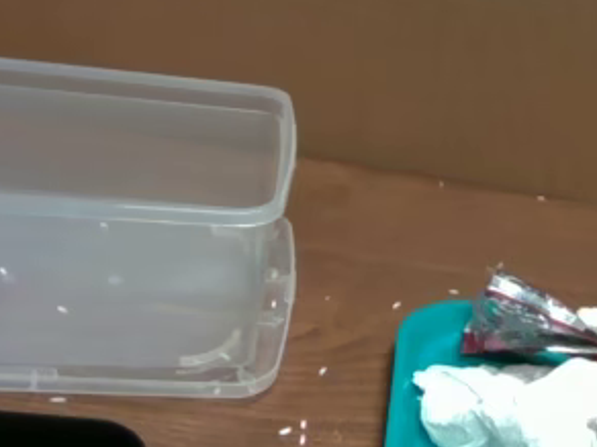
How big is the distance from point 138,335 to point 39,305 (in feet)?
0.15

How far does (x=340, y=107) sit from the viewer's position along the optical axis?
23.81 inches

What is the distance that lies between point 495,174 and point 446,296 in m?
0.21

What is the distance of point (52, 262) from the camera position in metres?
0.31

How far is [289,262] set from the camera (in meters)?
0.45

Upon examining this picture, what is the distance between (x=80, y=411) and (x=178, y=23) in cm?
37.4

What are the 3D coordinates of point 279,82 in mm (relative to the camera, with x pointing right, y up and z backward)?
(-14, 124, -608)

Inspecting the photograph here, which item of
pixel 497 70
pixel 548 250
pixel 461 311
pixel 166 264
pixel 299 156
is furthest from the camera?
pixel 299 156

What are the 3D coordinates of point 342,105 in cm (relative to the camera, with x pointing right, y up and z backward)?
(4.1, 10.5, -60.3)

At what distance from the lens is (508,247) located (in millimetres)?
504

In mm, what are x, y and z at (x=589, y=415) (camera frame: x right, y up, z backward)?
(137, -91, -291)

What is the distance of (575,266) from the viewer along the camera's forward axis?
0.48m

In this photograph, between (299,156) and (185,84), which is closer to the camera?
(185,84)

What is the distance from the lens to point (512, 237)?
51.9 centimetres

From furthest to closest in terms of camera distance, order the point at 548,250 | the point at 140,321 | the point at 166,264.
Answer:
1. the point at 548,250
2. the point at 140,321
3. the point at 166,264

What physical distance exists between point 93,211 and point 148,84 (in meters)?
0.17

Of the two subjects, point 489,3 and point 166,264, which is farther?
point 489,3

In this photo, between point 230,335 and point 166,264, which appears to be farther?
point 230,335

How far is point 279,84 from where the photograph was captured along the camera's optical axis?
60.8cm

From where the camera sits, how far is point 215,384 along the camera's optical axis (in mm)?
346

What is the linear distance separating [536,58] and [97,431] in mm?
450

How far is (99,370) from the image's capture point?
350 millimetres

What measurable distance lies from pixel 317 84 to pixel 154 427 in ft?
1.18
